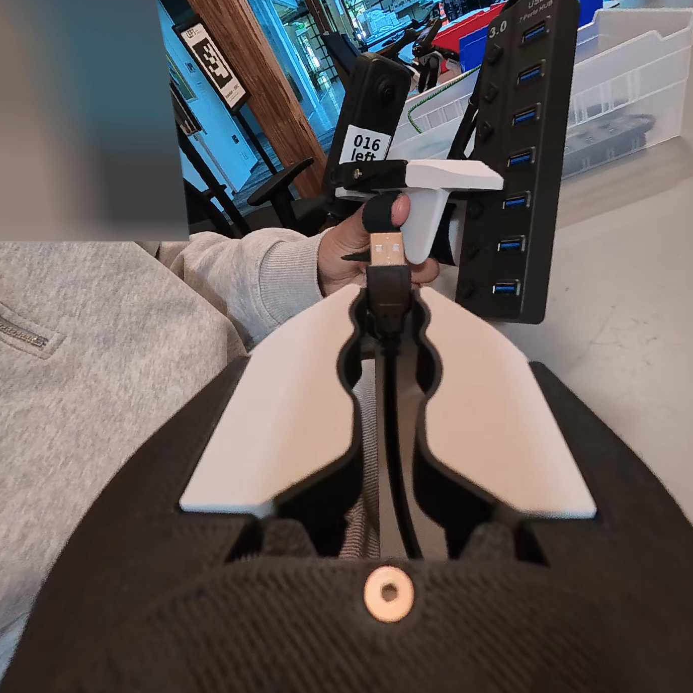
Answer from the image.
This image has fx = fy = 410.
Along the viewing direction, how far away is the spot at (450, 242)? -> ~268 mm.
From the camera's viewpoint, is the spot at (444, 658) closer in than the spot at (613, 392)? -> Yes.
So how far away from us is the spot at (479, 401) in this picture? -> ~83 mm.
